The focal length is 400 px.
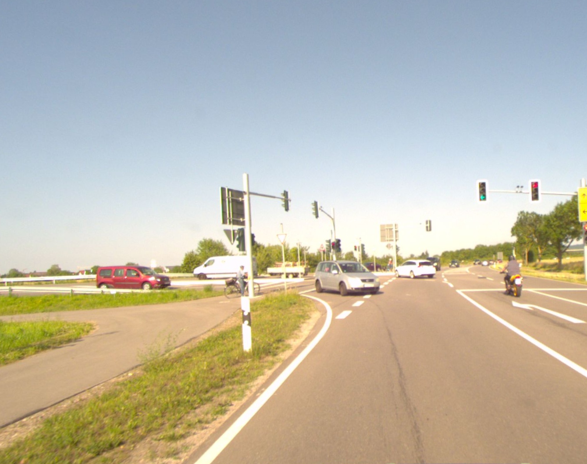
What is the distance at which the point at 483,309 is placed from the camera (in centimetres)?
1146

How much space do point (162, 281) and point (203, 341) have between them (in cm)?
2043

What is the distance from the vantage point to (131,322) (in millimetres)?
16110

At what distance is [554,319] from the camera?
8765mm

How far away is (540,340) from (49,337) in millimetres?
13226

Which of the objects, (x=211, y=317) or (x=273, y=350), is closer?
(x=273, y=350)

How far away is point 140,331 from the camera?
13.4 metres

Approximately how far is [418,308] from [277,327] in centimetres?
527

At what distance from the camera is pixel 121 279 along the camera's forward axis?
3046 centimetres

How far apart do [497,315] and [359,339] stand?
4.60 m

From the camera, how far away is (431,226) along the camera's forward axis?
148 feet

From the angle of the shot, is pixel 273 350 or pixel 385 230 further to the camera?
pixel 385 230

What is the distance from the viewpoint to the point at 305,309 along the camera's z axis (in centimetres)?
1416

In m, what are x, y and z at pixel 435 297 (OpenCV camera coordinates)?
(6.09, 2.76, 15.91)

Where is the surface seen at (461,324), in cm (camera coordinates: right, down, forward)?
(421, 230, 917)

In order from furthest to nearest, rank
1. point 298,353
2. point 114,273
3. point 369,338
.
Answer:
point 114,273
point 369,338
point 298,353

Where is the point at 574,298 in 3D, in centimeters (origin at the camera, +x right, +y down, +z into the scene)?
(1087, 249, 1322)

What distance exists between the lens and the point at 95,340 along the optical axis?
1261 centimetres

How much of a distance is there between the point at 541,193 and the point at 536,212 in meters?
49.3

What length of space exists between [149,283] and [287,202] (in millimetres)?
11137

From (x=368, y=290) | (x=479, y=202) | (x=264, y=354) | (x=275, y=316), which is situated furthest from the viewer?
(x=479, y=202)

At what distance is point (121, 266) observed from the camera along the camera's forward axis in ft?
102

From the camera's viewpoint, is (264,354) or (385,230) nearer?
(264,354)
